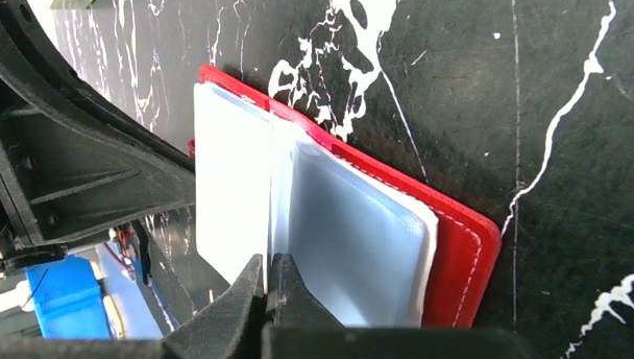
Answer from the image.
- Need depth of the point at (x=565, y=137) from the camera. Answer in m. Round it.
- It's roughly 0.09 m from the lens.
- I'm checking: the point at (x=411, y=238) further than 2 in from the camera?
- Yes.
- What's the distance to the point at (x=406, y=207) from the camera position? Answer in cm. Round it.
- Its depth is about 12 cm.
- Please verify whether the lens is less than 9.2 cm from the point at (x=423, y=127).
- No.
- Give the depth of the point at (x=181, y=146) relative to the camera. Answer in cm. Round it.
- 28 cm, roughly.
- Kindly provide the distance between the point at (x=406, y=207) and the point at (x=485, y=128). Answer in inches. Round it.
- I get 1 in.
